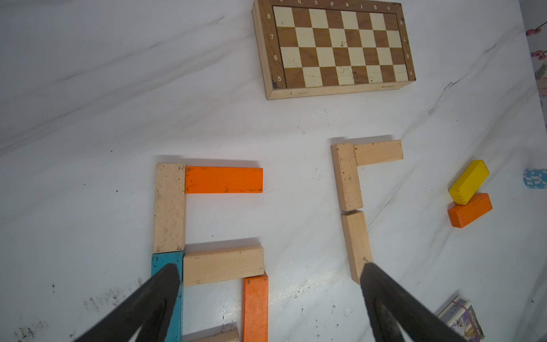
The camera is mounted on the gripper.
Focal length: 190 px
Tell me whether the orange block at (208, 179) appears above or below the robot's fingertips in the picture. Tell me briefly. The orange block at (208, 179) appears above the robot's fingertips in the picture.
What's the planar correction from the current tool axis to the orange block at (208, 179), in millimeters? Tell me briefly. It's 72mm left and 24mm down.
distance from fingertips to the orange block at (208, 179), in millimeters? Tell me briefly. About 149mm from the orange block at (208, 179).
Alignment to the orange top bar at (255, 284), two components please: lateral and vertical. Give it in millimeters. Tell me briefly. Roughly 18mm left and 128mm down.
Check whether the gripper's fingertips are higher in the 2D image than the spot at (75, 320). Yes.
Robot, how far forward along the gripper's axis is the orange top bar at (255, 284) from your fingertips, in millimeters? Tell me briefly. Around 80mm to go.
